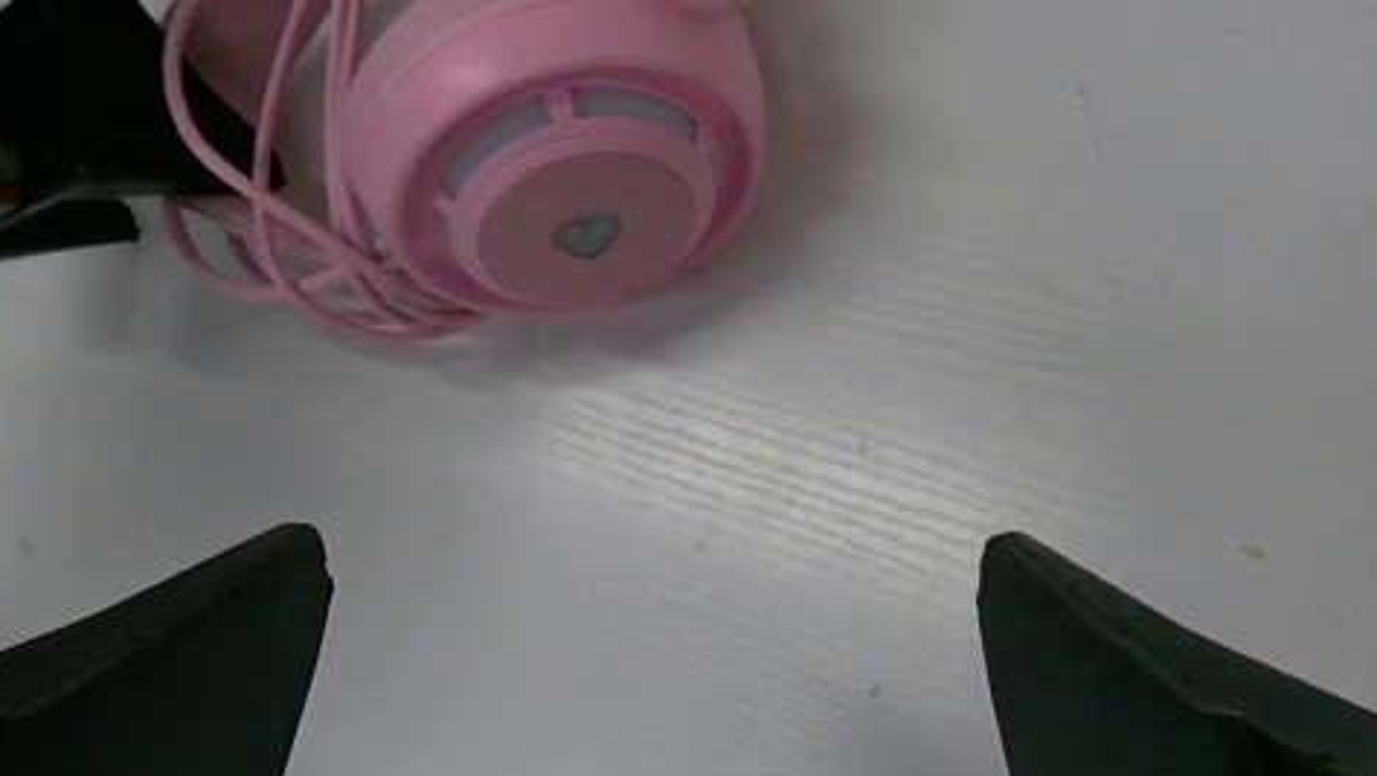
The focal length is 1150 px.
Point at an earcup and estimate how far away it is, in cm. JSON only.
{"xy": [553, 135], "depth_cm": 25.2}
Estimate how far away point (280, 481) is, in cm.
36.9
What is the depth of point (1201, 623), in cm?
25.9
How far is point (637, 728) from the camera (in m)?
0.305
